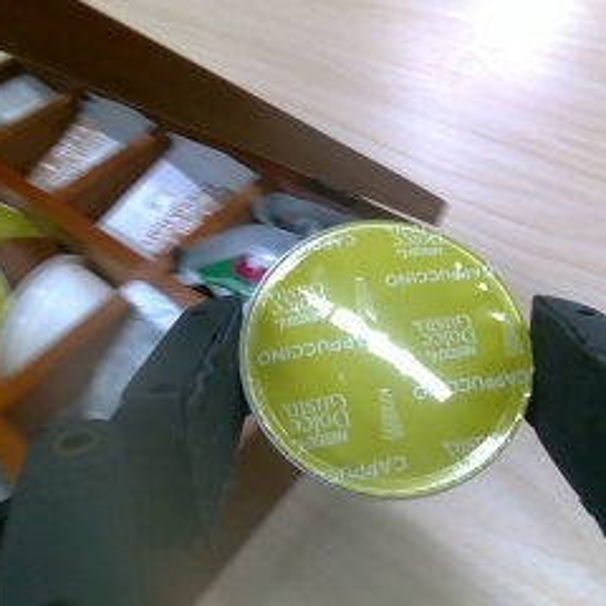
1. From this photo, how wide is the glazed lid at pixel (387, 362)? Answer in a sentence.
The physical width of the glazed lid at pixel (387, 362) comes out to 44 millimeters.
